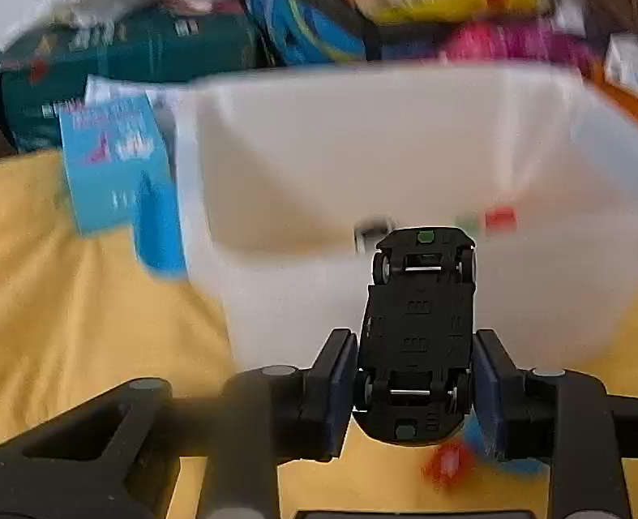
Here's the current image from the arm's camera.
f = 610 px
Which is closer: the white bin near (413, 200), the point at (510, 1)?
The white bin near (413, 200)
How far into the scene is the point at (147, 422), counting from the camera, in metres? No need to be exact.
About 0.09 metres
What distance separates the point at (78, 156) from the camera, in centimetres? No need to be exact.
About 43 centimetres
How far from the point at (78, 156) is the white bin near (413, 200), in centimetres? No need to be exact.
About 26 centimetres
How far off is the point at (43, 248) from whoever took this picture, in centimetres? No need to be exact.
About 43 centimetres
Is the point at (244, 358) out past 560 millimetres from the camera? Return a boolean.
False
